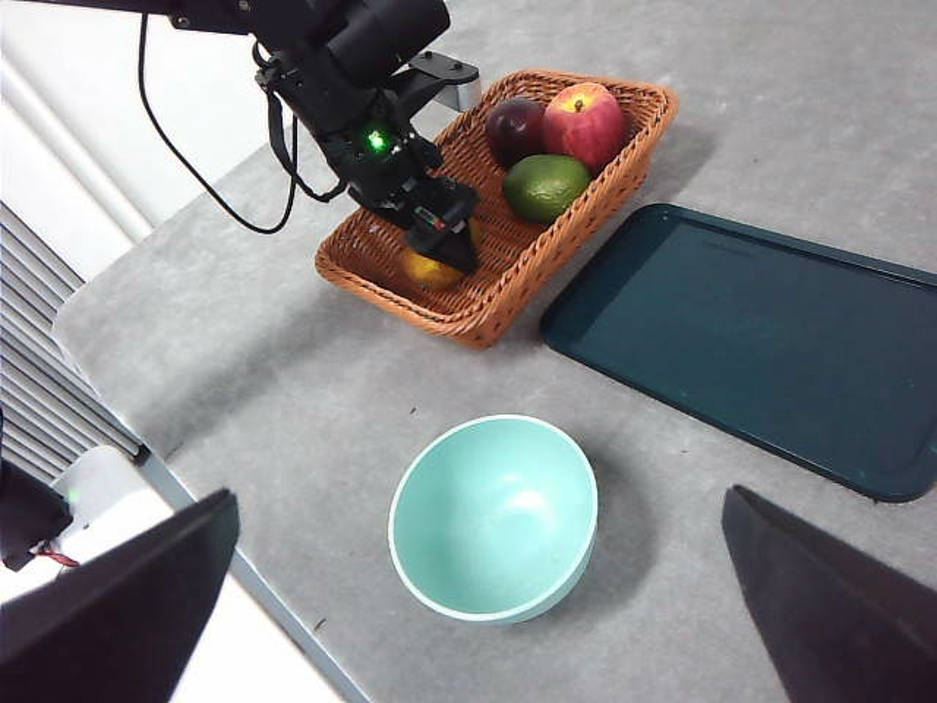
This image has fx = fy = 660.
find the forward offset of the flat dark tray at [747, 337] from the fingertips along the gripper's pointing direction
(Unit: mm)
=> 309mm or so.
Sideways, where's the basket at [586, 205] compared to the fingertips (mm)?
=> 78mm right, roughly.
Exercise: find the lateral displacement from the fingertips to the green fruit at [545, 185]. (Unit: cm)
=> 5.1cm right or so.
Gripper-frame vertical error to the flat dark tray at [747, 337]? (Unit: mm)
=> Move the gripper 80mm down.
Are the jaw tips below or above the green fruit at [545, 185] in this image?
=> In the image, the jaw tips are below the green fruit at [545, 185].
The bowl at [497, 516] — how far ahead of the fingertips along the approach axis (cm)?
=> 24.5cm in the pointing direction.
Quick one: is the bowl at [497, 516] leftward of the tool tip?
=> No
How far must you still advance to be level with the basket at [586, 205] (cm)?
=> Roughly 38.8cm ahead of the tips.
